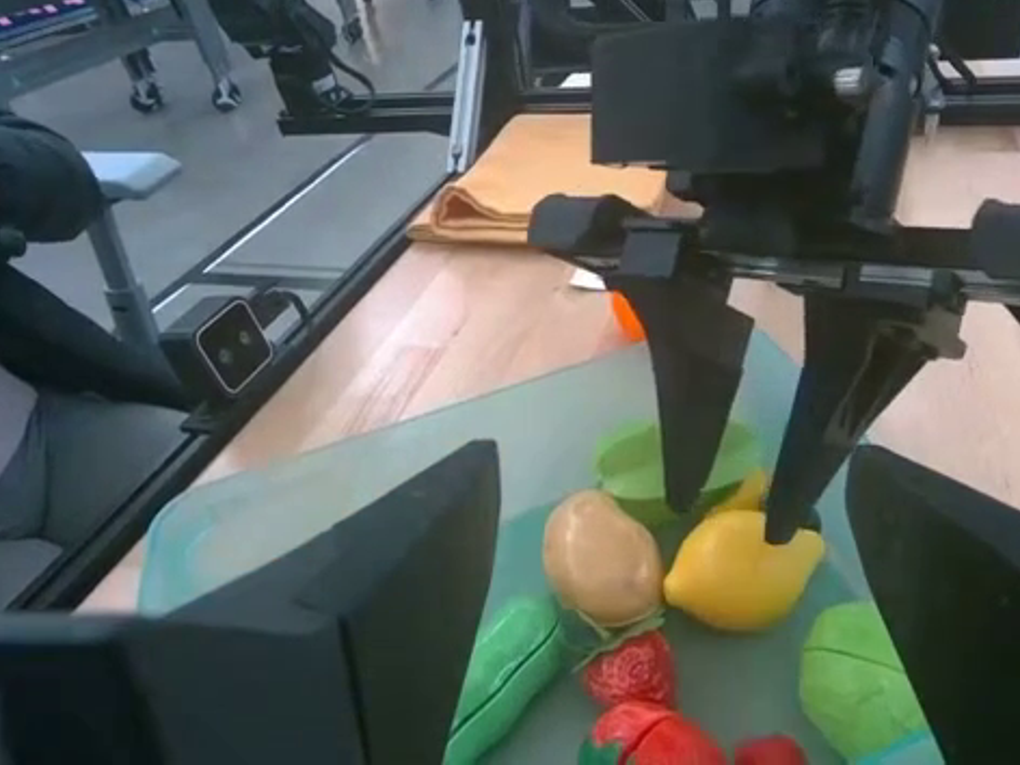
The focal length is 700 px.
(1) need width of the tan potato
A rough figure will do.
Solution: around 43 mm
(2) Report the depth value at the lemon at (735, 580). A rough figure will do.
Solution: around 246 mm
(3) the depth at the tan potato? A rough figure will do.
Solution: around 260 mm
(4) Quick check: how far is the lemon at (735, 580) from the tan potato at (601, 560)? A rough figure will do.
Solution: around 50 mm
